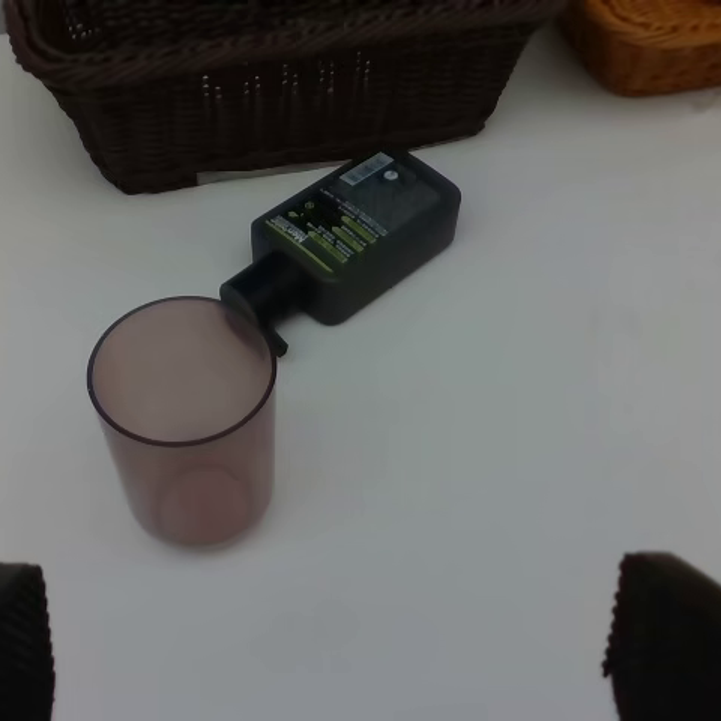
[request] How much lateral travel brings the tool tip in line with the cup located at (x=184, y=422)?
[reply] 5.4 cm to the left
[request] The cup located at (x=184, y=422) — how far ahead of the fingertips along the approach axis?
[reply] 24.9 cm
